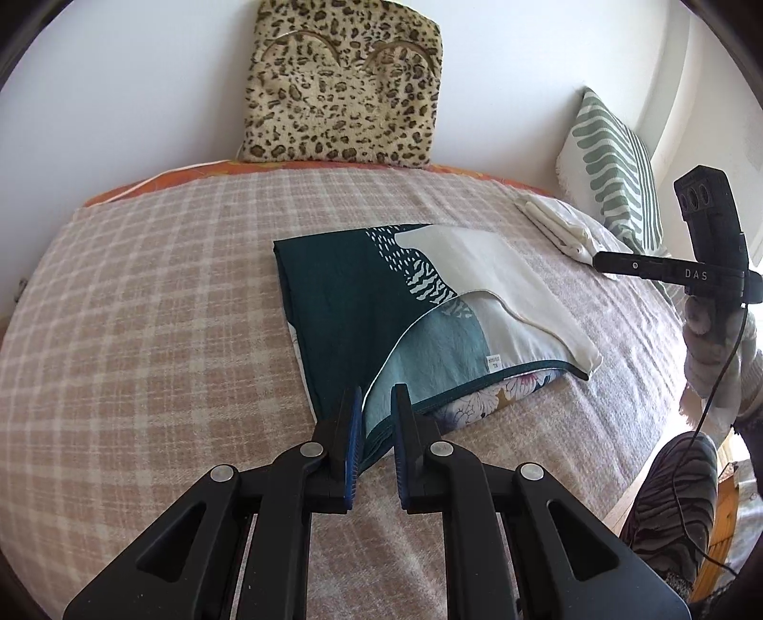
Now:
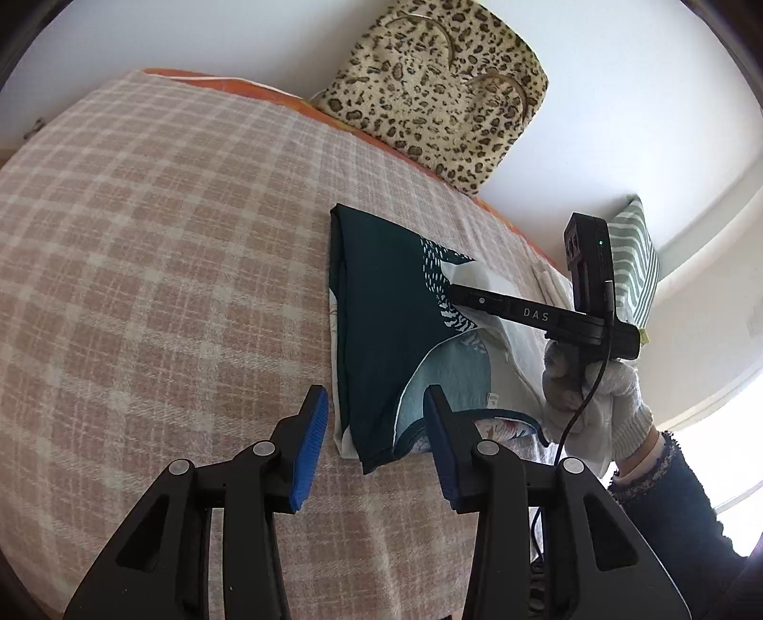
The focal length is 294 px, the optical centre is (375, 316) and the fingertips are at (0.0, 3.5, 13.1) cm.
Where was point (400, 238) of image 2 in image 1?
[345, 241]
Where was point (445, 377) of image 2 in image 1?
[426, 356]
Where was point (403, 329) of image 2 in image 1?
[365, 329]
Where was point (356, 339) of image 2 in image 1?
[319, 357]
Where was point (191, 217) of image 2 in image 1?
[158, 313]
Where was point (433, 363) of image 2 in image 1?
[411, 346]
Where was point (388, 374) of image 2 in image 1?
[356, 378]
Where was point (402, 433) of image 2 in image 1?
[368, 436]
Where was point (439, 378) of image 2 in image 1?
[419, 360]
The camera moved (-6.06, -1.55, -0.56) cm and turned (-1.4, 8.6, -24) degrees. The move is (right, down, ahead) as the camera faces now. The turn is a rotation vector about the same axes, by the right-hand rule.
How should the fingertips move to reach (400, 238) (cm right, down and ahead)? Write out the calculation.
Match in image 1: (345, 241)
Lens distortion: small
With the camera's turn undone = (345, 241) rotated by (1.4, -8.6, 24) degrees = (336, 217)
Shift in x = 336 - 400 = -64 px
Pixels from centre = 336 - 375 = -39 px
Depth = (focal length * move right - pixels from centre * move ahead) / shift = (294 * (-6.06) - (-39) * (-0.56)) / (-64) = (-1781.64 - 21.84) / (-64) = -1803.48 / (-64) = 28.2 cm
Right of the camera ≈ 2.5 cm
Down from the camera ≈ -7.7 cm
From the fingertips = (right, down, depth) - fingertips = (2.5, -7.7, 28.2) - (0.0, 3.5, 13.1) = (2.5, -11.2, 15.1) cm
Between the fingers? no
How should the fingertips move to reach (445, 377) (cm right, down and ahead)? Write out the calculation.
Match in image 1: (426, 356)
Lens distortion: small
With the camera's turn undone = (426, 356) rotated by (1.4, -8.6, 24) degrees = (364, 357)
Shift in x = 364 - 445 = -81 px
Pixels from centre = 364 - 375 = -11 px
Depth = (focal length * move right - pixels from centre * move ahead) / shift = (294 * (-6.06) - (-11) * (-0.56)) / (-81) = (-1781.64 - 6.16) / (-81) = -1787.8 / (-81) = 22.1 cm
Right of the camera ≈ 5.4 cm
Down from the camera ≈ 4.7 cm
From the fingertips = (right, down, depth) - fingertips = (5.4, 4.7, 22.1) - (0.0, 3.5, 13.1) = (5.4, 1.2, 9.0) cm
Between the fingers? no
